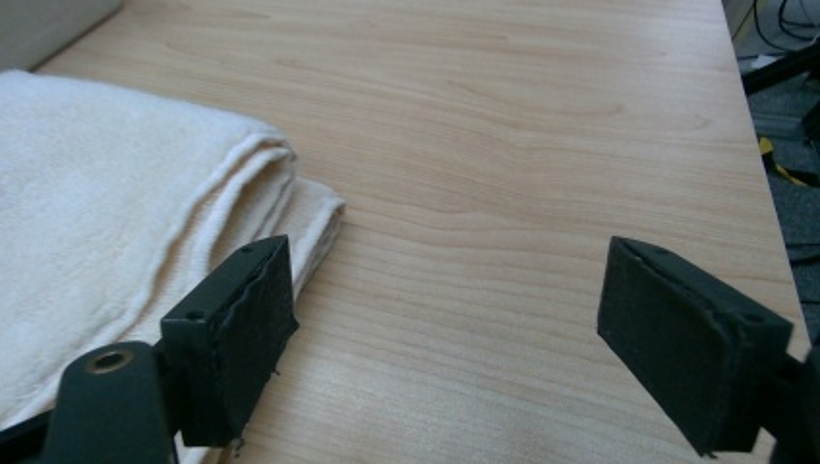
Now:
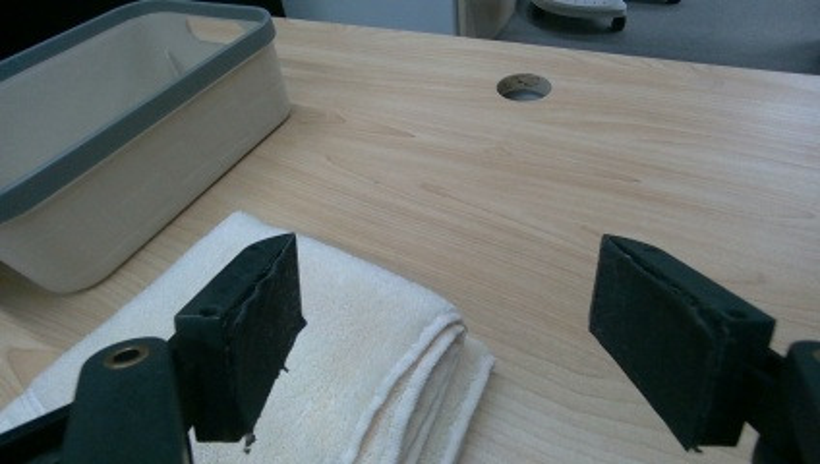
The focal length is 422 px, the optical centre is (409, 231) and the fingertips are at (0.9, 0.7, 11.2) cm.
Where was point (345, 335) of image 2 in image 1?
[141, 173]
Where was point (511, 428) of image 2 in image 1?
[366, 272]
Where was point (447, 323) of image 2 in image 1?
[263, 140]
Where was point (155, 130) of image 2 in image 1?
out of view
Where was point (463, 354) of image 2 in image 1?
[297, 190]
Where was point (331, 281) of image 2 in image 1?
[123, 116]
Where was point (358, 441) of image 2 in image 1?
[150, 279]
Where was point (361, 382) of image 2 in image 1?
[158, 218]
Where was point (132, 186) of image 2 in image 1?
out of view
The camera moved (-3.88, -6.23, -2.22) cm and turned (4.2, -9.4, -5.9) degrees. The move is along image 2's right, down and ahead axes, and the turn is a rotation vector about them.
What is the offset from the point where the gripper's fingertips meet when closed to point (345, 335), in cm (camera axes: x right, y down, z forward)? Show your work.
In image 1: (141, 173)
Lens distortion: small
With the camera's turn undone = (141, 173) rotated by (-4.2, 9.4, 5.9) degrees = (236, 186)
Disparity in y = 186 - 335 = -149 px
Pixels from centre = 186 - 231 = -45 px
Depth = (focal length · move down - pixels from centre · move ahead) / disparity = (422 · (-6.23) - (-45) · (-2.22)) / (-149) = (-2629.06 - 99.9) / (-149) = -2728.96 / (-149) = 18.3 cm
Right of the camera = (x - centre x) · depth / focal length = (345 - 409) · 18.3 / 422 = -2.8 cm
Down from the camera = (y - centre y) · depth / focal length = (335 - 231) · 18.3 / 422 = 4.5 cm
From the fingertips = (right, down, depth) - fingertips = (-2.8, 4.5, 18.3) - (0.9, 0.7, 11.2) = (-3.7, 3.8, 7.1) cm
Between the fingers? no
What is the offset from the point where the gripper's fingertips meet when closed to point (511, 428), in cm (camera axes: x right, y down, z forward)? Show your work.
In image 1: (366, 272)
Lens distortion: small
With the camera's turn undone = (366, 272) rotated by (-4.2, 9.4, 5.9) degrees = (430, 302)
Disparity in y = 302 - 428 = -126 px
Pixels from centre = 302 - 231 = 71 px
Depth = (focal length · move down - pixels from centre · move ahead) / disparity = (422 · (-6.23) - 71 · (-2.22)) / (-126) = (-2629.06 - (-157.62)) / (-126) = -2471.44 / (-126) = 19.6 cm
Right of the camera = (x - centre x) · depth / focal length = (511 - 409) · 19.6 / 422 = 4.7 cm
Down from the camera = (y - centre y) · depth / focal length = (428 - 231) · 19.6 / 422 = 9.1 cm
From the fingertips = (right, down, depth) - fingertips = (4.7, 9.1, 19.6) - (0.9, 0.7, 11.2) = (3.8, 8.4, 8.4) cm
Between the fingers? no
